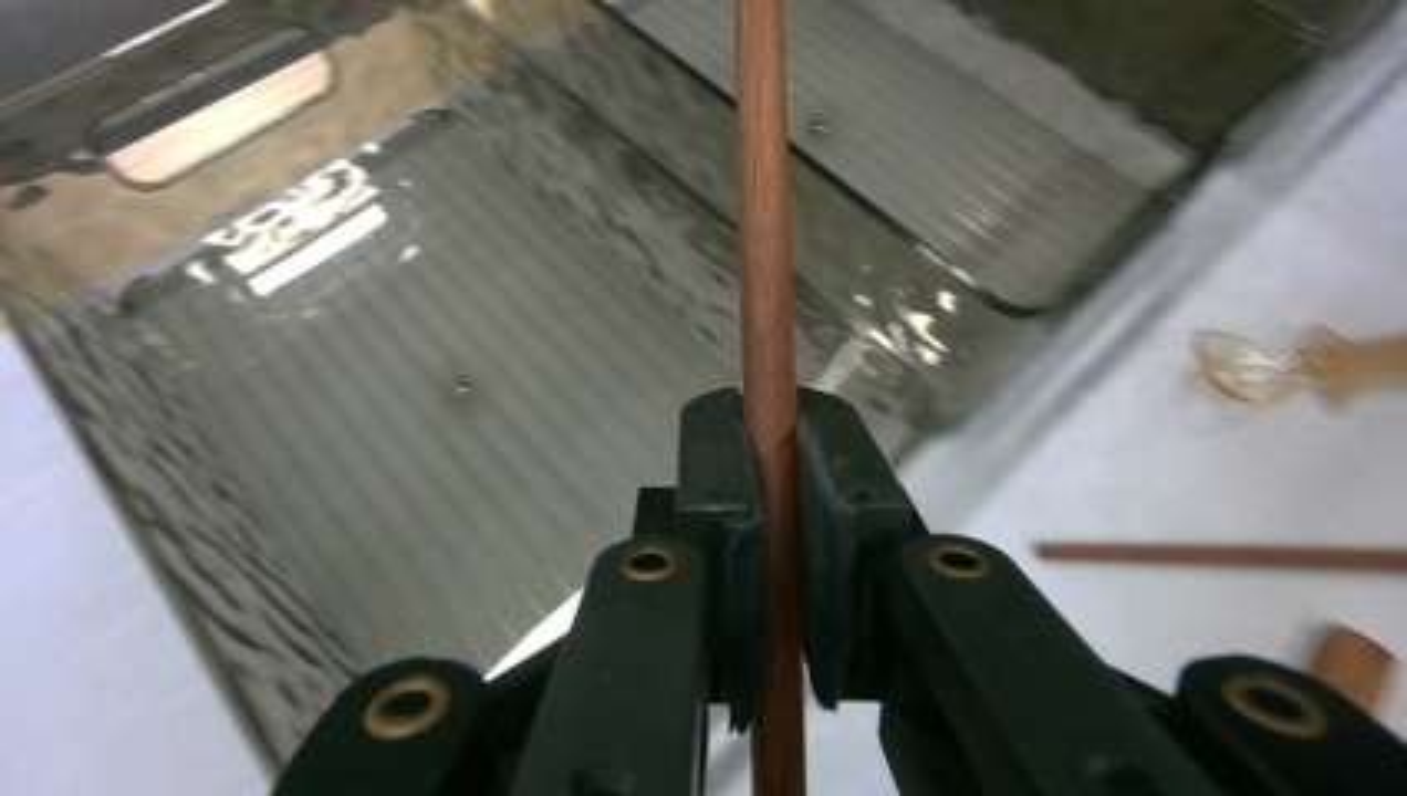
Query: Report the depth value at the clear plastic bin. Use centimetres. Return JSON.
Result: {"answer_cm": 26.7}
